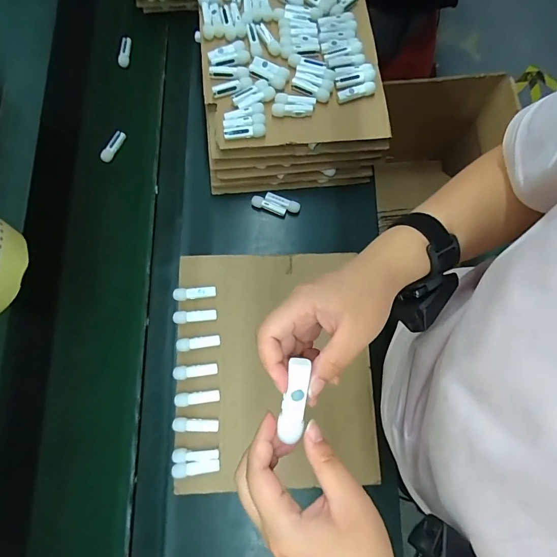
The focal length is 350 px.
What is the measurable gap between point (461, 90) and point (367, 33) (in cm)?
33.9

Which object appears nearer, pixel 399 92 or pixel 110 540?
pixel 110 540

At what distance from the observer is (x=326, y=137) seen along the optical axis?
1.864ft

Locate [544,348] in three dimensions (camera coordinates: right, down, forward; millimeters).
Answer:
(152, 40, 201)

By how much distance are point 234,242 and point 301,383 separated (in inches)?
16.27

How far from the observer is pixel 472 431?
0.237 meters

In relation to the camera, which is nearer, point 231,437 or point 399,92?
point 231,437

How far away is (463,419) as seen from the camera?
246mm

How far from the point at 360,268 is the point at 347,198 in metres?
0.430

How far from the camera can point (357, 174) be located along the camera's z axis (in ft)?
2.112

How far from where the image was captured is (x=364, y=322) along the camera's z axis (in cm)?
25.6

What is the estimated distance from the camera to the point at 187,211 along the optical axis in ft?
2.058

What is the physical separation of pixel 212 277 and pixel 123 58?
500mm

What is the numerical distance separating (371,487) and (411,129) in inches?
33.93

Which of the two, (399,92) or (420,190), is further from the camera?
(420,190)

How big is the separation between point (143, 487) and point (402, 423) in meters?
0.424

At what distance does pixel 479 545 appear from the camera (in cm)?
21.7

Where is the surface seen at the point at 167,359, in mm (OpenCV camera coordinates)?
(-181, 133, 579)

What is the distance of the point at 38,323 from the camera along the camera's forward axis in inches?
27.19

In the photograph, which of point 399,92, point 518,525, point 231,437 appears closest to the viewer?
point 518,525

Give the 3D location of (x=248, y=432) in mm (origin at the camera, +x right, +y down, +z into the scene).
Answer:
(-44, 225, 516)

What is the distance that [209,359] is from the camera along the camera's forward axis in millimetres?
533

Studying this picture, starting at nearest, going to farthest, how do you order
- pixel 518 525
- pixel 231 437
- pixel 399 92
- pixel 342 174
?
pixel 518 525 → pixel 231 437 → pixel 342 174 → pixel 399 92
